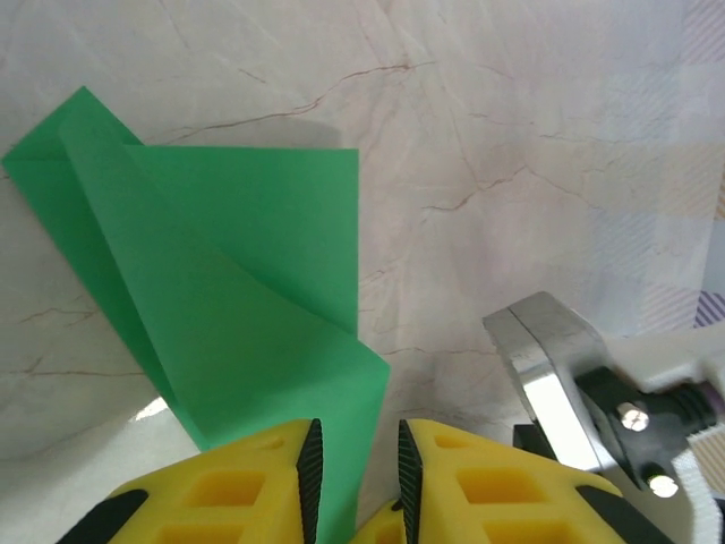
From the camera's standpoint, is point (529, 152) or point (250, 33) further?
point (529, 152)

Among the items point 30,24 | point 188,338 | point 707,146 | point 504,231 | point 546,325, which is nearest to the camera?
point 30,24

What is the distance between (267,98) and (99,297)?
5.9 centimetres

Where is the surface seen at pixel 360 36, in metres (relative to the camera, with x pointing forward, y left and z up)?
(0.121, -0.001, 0.065)

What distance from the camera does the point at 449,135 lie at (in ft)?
0.503

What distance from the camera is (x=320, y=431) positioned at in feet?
0.295

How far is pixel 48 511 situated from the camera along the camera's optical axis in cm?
9.1

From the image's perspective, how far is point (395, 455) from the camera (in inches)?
6.54

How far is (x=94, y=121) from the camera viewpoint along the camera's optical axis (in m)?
0.082

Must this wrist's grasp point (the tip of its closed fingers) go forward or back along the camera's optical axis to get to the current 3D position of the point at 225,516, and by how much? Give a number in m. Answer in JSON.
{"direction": "back", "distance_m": 0.036}

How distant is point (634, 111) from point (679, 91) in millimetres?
86

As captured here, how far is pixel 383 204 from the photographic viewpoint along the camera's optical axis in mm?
138

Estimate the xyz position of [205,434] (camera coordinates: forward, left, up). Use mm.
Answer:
(104, 35, -38)

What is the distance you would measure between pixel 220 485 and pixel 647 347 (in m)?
0.099

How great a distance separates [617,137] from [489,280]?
14.0 cm

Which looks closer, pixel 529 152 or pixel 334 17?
pixel 334 17

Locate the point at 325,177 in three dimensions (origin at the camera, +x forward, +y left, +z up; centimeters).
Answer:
(11.7, 0.8, 2.5)

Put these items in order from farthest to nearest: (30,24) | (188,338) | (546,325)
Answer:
(546,325)
(188,338)
(30,24)

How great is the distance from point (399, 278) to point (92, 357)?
0.092 metres

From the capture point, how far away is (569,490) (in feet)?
0.201

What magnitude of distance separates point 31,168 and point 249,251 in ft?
0.144

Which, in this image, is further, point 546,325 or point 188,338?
point 546,325

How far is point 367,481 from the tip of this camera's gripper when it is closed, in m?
0.076

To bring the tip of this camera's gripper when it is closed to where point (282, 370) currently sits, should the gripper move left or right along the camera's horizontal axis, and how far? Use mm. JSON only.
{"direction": "left", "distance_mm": 19}

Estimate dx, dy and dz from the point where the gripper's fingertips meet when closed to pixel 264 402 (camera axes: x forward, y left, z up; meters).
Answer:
(0.017, 0.023, 0.003)

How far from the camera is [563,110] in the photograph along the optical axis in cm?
20.5

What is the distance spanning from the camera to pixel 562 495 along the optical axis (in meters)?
0.060
